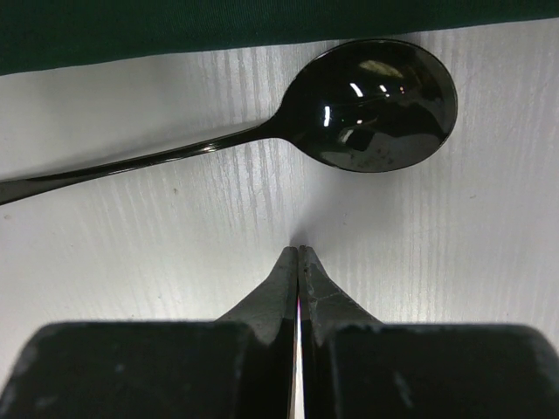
Depth to the point at <302, 235>, please. Use mm. A rough figure will do. Tell me briefly.
Roughly 148 millimetres.
Depth to the point at <487, 166>, please. Use mm. A rough figure will do. Tell me briefly.
Roughly 121 millimetres.
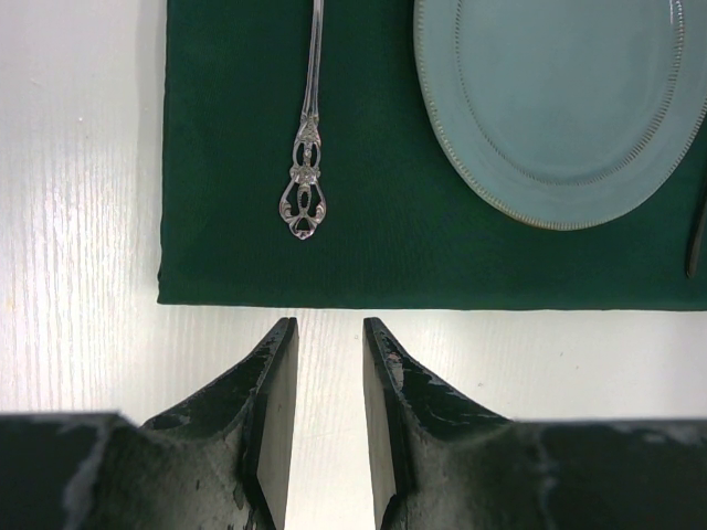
Depth to the point at <633, 331>, please. Use mm. A rough figure will do. Tell me briefly.
Roughly 371 millimetres.
Depth to the point at <578, 195>, please. Use mm. A rough figure will do. Tell me briefly.
Roughly 303 millimetres.
